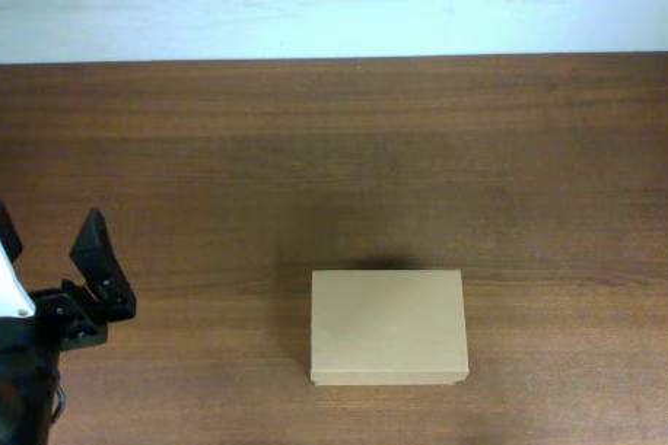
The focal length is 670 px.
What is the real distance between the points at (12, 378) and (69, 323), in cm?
9.6
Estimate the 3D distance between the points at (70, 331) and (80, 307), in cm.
3.1
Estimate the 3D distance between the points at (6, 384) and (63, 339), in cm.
11.7
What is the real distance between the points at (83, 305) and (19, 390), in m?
0.088
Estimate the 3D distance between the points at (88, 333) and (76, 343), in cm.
1.6
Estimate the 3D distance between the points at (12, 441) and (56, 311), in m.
0.095
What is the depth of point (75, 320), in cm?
46.1
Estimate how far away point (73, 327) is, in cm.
46.7
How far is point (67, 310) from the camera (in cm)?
45.2
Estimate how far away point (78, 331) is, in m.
0.472
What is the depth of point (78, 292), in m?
0.450
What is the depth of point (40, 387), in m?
0.421
